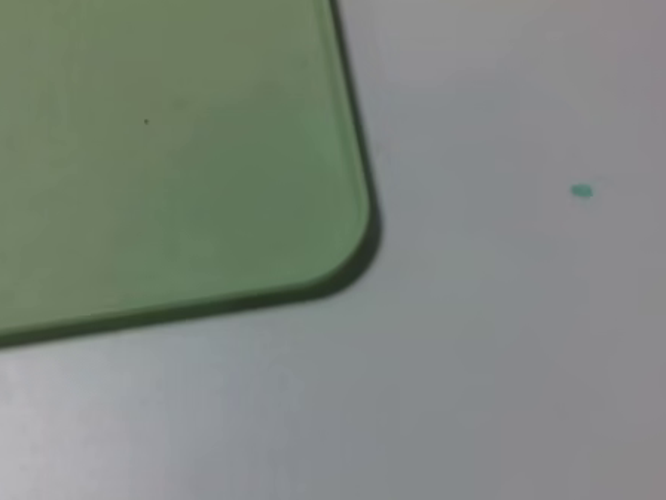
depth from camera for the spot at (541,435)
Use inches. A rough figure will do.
13 inches
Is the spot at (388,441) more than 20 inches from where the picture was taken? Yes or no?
no
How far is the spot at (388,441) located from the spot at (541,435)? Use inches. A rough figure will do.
2 inches
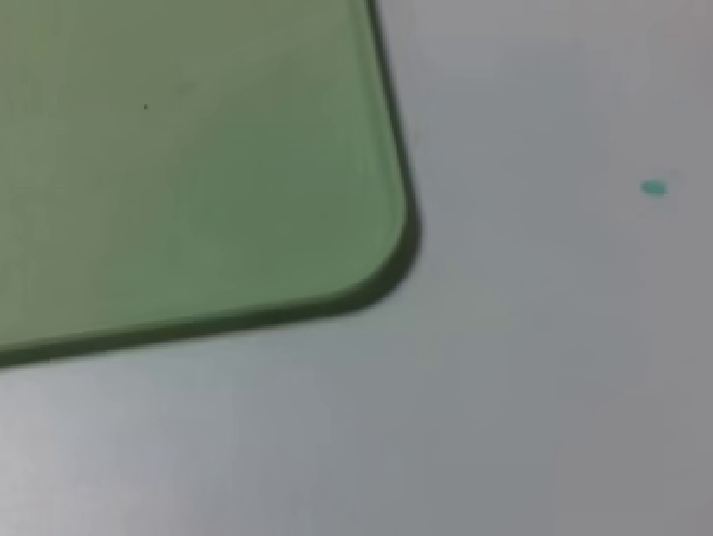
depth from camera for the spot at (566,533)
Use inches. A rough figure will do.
13 inches
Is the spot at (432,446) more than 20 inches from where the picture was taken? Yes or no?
no
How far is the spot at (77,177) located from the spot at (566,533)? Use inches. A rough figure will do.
8 inches
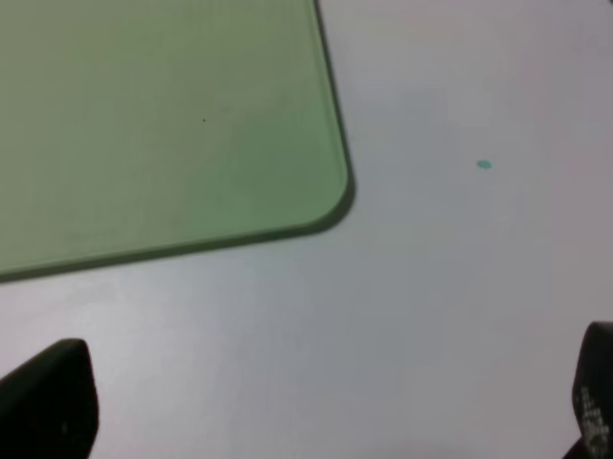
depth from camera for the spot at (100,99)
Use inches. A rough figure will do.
15 inches
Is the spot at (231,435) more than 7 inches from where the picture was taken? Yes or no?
yes
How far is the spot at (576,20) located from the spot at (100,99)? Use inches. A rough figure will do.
13 inches
